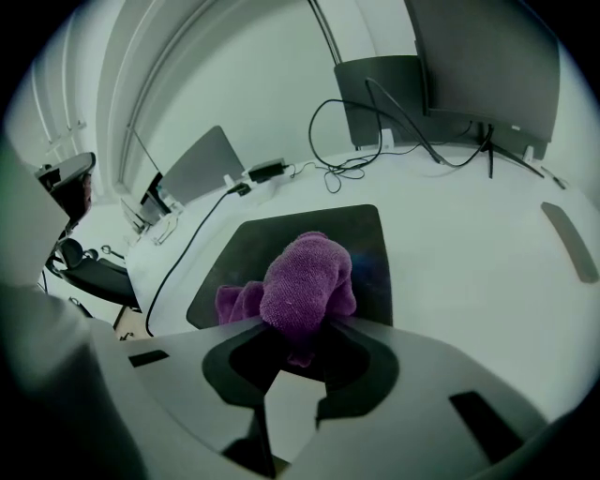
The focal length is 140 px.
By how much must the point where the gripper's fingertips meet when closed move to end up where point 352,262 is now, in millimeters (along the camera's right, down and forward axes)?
(58, -29, 33)

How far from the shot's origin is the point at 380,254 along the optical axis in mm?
135

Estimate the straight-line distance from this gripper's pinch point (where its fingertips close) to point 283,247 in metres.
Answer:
0.096

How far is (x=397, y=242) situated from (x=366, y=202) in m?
0.091

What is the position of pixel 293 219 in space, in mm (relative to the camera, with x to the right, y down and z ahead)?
(-16, -32, 231)

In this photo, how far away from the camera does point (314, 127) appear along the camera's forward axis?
1.836 ft

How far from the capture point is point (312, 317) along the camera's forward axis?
0.257 feet

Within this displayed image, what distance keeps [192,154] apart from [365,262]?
79.8 cm

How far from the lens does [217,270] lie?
20.7 cm

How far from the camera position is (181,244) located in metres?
0.372

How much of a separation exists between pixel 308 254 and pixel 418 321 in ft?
0.347

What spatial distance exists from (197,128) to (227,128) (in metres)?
0.256

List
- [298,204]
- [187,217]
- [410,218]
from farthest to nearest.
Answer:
[187,217] > [298,204] > [410,218]

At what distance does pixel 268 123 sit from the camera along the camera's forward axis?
1.920ft

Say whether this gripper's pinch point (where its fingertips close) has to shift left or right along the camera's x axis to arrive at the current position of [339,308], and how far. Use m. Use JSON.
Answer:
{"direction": "right", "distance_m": 0.035}

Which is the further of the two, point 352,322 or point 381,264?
point 381,264

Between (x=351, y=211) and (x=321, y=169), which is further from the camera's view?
(x=321, y=169)

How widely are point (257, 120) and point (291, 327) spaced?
0.862m

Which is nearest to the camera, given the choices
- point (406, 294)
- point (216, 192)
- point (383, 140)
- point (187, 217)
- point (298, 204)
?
point (406, 294)

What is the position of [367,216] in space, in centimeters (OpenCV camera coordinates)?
(8.5, -3.1, 17.9)

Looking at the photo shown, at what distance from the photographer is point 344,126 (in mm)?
523

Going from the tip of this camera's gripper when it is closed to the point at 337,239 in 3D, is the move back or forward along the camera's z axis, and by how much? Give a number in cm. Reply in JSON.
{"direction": "forward", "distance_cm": 6.2}

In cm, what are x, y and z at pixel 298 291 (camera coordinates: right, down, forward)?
(-0.3, 3.2, 8.4)

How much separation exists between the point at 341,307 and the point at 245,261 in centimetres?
15.3

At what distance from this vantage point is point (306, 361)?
0.275 ft

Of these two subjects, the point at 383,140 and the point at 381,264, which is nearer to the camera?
the point at 381,264

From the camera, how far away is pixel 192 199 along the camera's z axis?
748 millimetres
